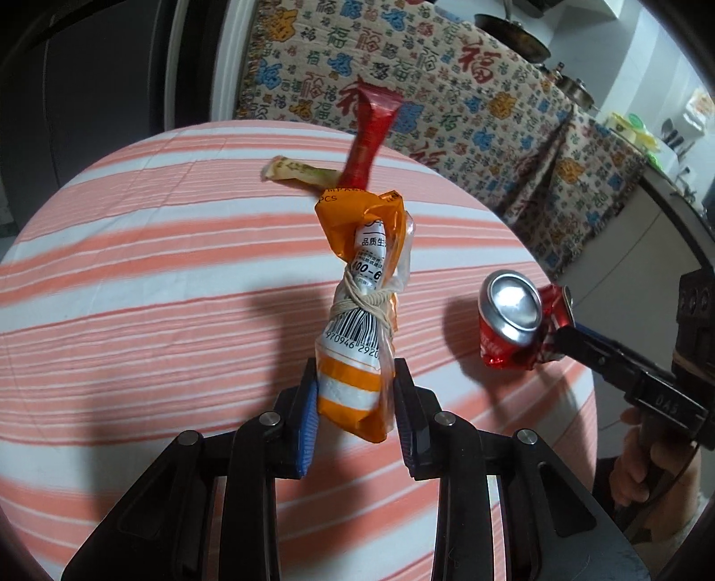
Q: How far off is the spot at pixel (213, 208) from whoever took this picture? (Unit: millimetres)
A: 211 millimetres.
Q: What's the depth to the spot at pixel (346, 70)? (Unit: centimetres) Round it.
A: 48 centimetres.
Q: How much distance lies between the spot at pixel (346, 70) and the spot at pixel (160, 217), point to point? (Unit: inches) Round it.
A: 22 inches.
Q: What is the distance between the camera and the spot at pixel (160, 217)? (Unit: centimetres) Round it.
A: 19 centimetres.
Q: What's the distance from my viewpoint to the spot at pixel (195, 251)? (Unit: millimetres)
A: 180 millimetres.
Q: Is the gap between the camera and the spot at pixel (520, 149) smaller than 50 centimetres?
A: No.
